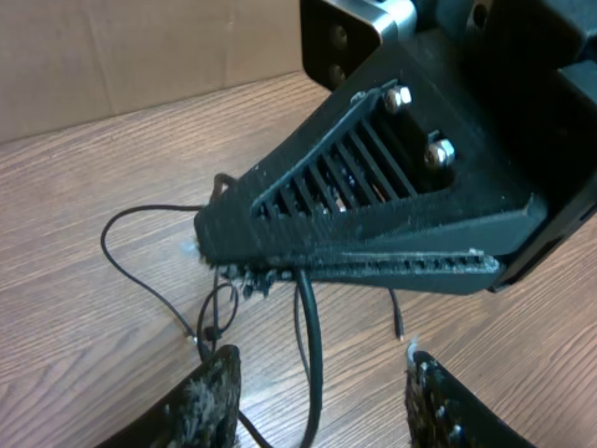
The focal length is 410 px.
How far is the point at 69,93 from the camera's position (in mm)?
465

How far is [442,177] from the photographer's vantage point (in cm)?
9.7

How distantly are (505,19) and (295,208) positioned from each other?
6.7 cm

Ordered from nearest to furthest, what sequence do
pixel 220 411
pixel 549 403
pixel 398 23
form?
1. pixel 220 411
2. pixel 398 23
3. pixel 549 403

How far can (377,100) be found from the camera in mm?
110

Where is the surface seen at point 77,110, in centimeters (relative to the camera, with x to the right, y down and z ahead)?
(-25.7, -13.3, 49.1)

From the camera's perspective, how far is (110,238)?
47.4 cm

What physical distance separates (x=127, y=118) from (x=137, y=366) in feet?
0.988

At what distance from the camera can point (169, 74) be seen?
1.656 ft

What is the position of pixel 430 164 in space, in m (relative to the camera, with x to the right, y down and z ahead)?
(0.033, -0.014, 0.097)

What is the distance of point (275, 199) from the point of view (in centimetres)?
10.8

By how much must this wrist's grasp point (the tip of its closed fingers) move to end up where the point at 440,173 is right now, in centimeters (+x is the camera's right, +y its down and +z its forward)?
(2.8, -4.6, 0.2)

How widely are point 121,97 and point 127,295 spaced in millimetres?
238

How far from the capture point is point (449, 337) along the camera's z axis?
0.524 meters

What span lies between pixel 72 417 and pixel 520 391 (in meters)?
0.533

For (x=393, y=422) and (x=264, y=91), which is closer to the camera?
(x=393, y=422)

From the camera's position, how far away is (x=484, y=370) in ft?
1.704

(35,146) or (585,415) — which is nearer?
(35,146)

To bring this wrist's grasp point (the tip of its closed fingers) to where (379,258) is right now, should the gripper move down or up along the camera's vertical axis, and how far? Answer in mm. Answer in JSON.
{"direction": "up", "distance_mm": 25}

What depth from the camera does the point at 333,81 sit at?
168 mm

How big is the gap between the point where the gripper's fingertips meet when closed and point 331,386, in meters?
0.408

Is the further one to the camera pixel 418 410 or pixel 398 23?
pixel 398 23

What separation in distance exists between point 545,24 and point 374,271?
2.63 inches

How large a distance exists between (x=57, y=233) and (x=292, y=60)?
37.9 centimetres

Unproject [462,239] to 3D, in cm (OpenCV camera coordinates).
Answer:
(3.8, 0.4, 9.2)

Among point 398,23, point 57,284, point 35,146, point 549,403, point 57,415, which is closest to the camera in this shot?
point 398,23

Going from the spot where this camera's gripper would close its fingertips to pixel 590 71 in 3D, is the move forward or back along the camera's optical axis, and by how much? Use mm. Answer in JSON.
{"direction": "back", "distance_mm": 22}
